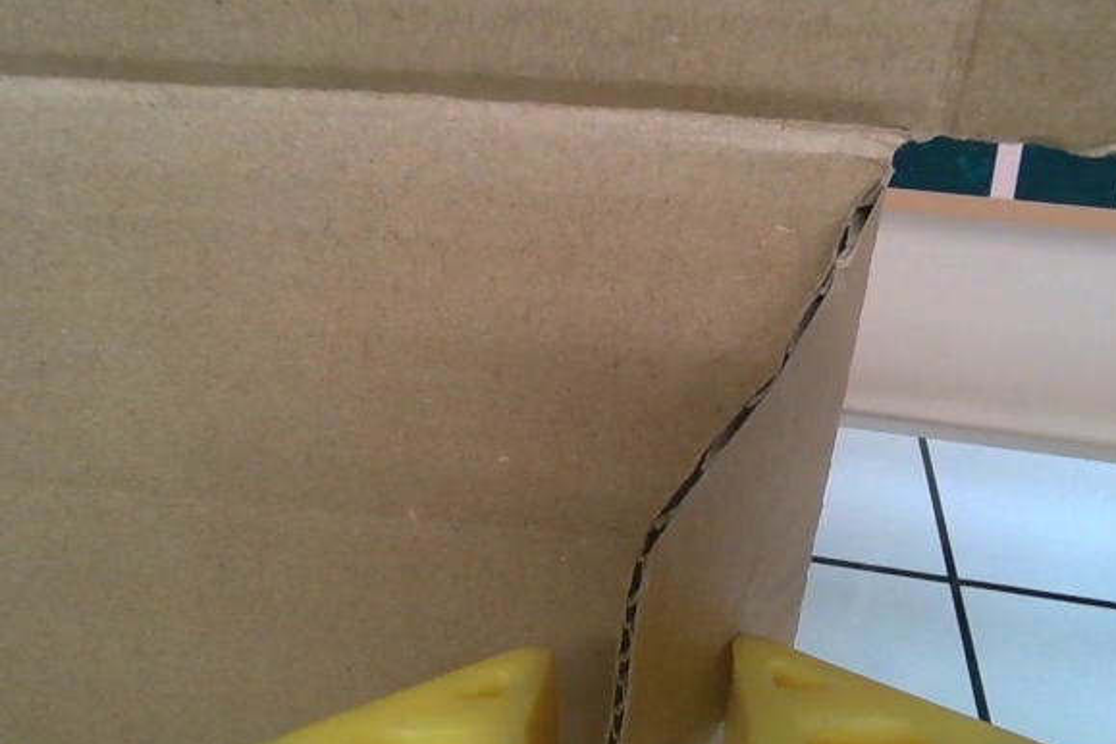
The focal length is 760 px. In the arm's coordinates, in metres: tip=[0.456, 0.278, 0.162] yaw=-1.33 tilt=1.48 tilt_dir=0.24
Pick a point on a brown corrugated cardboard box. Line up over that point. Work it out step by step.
Brown corrugated cardboard box: pixel (396, 349)
Going straight down, the gripper lands: below the image
Error right in the image ≈ -0.030 m
Error up in the image ≈ 0.025 m
Image right, in the arm's axes = (cos(yaw), sin(yaw)) = (cos(-1.33), sin(-1.33)) = (0.238, -0.971)
Image up, in the arm's axes = (-sin(yaw), cos(yaw)) = (0.971, 0.238)
Move = error right · image right + error up · image up = -0.030 · (0.238, -0.971) + 0.025 · (0.971, 0.238) = (0.017, 0.035) m
Target = tip + move = (0.456, 0.278) + (0.017, 0.035) = (0.473, 0.313) m
Distance to move = √(0.017² + 0.035²) = 0.039 m
Already lined up (within 0.02 m)? 0.039 ≥ 0.02, so no
